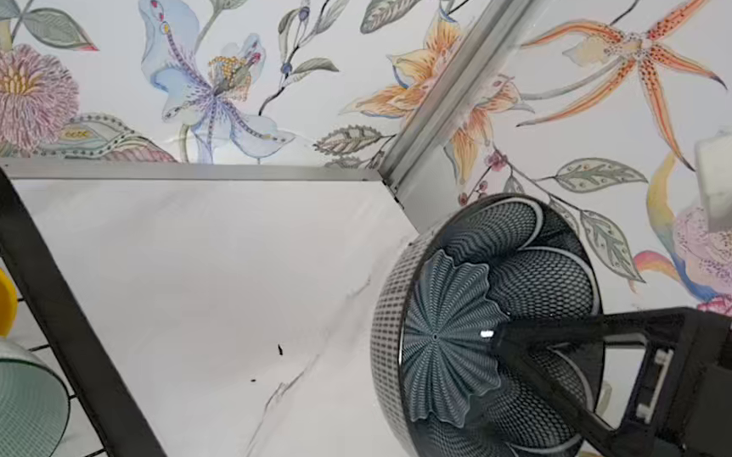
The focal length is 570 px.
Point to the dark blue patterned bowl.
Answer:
(447, 329)

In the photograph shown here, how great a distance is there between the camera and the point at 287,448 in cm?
39.6

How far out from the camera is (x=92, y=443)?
0.299 meters

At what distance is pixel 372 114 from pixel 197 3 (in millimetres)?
275

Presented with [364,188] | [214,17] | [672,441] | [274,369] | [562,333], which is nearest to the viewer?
[672,441]

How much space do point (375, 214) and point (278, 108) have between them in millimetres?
159

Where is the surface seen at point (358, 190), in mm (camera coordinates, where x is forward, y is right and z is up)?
(690, -13, 41)

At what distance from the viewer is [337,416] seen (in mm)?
441

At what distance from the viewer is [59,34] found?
0.434 meters

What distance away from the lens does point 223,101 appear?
0.576m

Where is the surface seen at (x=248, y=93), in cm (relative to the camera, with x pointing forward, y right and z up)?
(58.7, -12.3, 12.7)

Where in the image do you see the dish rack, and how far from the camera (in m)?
(111, 384), 0.291 m

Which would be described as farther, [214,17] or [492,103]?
[492,103]

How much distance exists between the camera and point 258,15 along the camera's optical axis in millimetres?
532

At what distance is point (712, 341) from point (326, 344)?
1.052 ft

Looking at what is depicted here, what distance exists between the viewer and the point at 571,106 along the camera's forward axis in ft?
2.151

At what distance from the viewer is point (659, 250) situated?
598 millimetres

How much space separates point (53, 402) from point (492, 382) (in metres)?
0.208

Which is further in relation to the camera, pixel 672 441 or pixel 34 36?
pixel 34 36
